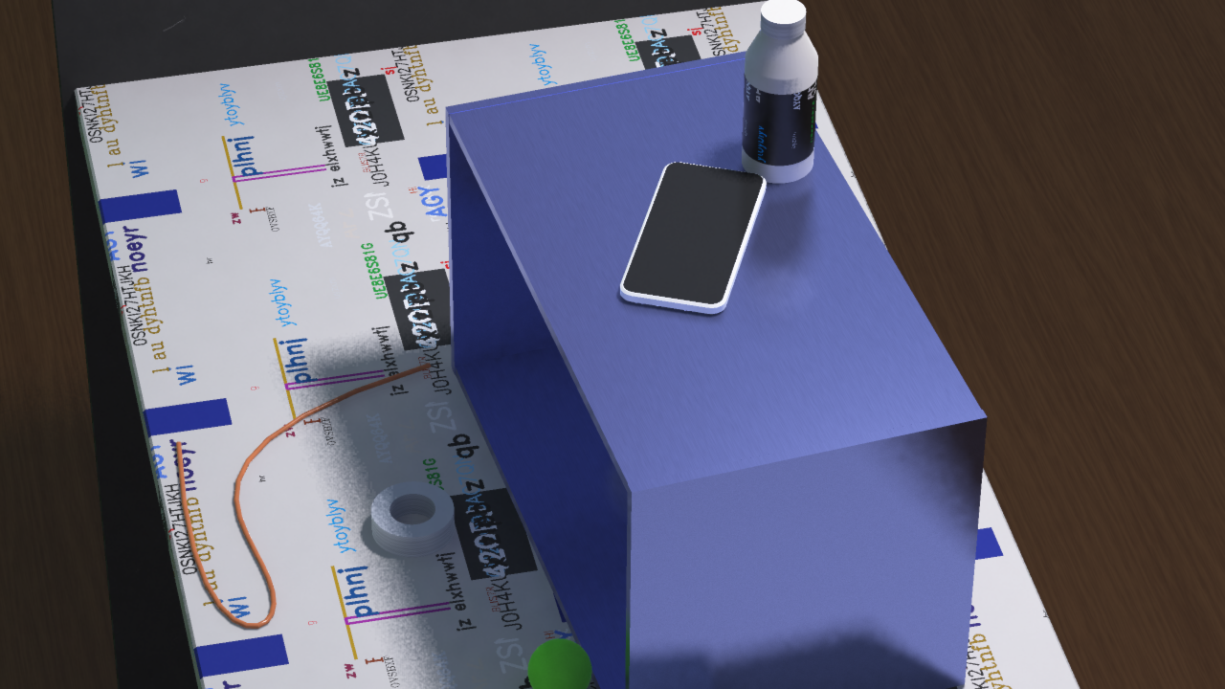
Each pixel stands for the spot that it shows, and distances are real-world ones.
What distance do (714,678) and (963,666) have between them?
0.595 ft

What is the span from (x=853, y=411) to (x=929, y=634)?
19.3 cm

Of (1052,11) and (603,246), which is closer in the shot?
(603,246)

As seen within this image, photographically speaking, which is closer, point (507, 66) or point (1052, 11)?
point (507, 66)

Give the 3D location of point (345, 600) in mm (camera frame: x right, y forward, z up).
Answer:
(-183, 2895, -176)

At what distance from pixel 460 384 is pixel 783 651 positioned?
415 millimetres

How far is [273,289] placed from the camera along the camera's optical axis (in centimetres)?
315.2

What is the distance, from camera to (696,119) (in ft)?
9.59

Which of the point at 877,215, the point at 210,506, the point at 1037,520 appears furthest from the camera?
the point at 877,215

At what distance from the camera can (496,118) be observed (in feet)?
9.59

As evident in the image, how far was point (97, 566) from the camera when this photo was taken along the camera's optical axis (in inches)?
156.88

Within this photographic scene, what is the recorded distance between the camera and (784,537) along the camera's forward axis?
2.69 metres

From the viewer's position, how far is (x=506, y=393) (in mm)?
3050

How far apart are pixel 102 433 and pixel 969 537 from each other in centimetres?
106.2

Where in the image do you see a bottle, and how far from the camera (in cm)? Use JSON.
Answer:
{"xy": [780, 96], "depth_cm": 282.0}

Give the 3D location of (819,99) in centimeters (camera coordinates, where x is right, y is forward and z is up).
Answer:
(16.4, 333.8, 19.4)

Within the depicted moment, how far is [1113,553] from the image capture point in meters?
4.01

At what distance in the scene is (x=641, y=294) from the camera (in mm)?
2764
